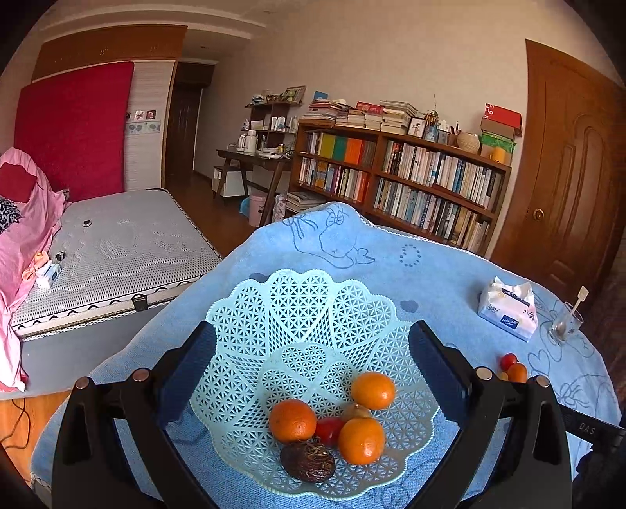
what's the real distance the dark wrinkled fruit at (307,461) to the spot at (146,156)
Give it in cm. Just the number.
364.0

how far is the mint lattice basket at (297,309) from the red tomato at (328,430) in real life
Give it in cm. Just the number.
13.1

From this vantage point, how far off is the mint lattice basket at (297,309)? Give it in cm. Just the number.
25.5

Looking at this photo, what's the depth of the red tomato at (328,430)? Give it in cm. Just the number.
15.5

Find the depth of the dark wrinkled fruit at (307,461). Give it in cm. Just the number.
11.8

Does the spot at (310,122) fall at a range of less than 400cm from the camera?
Yes.

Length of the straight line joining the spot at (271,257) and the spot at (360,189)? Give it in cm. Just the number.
142.4

